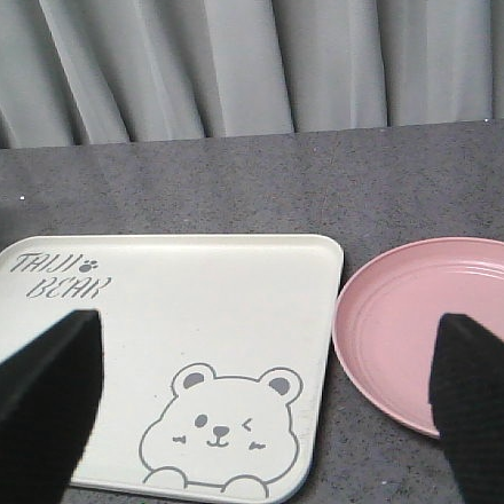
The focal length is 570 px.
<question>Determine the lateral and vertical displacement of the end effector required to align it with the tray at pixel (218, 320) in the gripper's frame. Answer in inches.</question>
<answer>Left by 1.7 in and down by 7.8 in</answer>
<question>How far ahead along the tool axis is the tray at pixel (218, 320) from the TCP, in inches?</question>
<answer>13.1 in</answer>
